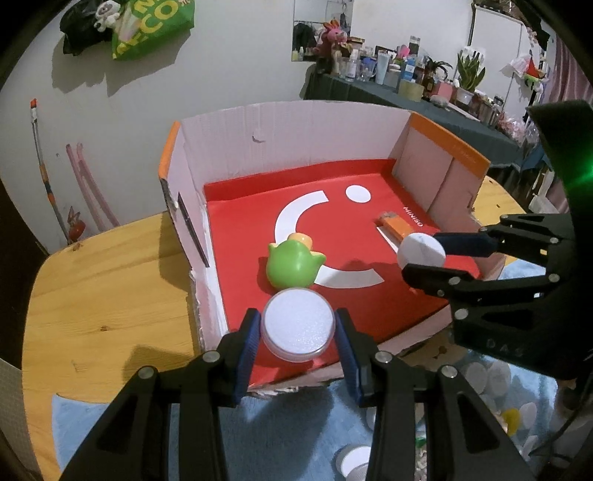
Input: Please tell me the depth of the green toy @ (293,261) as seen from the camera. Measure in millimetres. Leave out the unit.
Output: 167
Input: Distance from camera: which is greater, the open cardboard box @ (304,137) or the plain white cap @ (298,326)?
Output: open cardboard box
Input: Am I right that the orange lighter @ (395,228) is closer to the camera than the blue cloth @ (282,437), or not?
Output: No
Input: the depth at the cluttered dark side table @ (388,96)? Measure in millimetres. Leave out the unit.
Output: 564
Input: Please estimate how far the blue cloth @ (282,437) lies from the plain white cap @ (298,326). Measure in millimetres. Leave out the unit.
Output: 87
